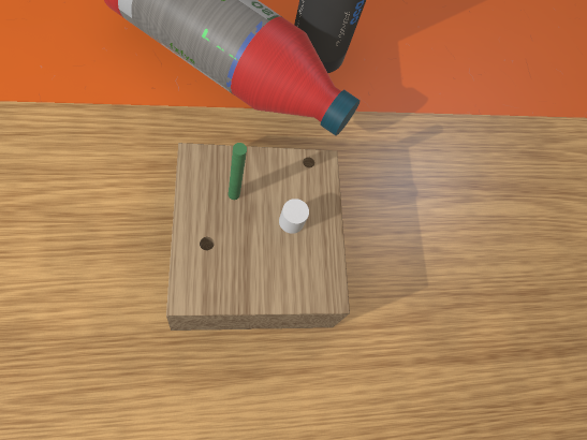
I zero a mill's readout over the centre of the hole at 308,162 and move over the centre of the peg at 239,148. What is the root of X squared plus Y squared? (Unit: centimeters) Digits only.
5.2

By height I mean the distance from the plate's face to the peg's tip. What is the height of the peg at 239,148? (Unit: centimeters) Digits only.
5.6

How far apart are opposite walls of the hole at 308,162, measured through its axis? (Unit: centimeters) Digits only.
0.8

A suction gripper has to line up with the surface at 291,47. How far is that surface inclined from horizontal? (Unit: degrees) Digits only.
26

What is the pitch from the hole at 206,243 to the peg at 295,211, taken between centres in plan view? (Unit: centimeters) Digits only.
5.1

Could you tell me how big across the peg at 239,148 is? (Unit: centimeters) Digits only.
0.7

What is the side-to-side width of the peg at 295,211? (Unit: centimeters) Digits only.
1.5

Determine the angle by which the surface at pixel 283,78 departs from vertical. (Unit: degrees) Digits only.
43

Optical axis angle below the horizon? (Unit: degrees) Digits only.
67

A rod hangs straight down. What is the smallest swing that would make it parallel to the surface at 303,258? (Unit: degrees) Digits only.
90

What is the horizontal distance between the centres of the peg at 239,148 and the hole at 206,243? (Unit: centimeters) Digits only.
3.4

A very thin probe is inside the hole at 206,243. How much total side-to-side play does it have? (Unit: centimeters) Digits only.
0.8

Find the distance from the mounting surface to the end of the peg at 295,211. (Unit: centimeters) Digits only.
1.6

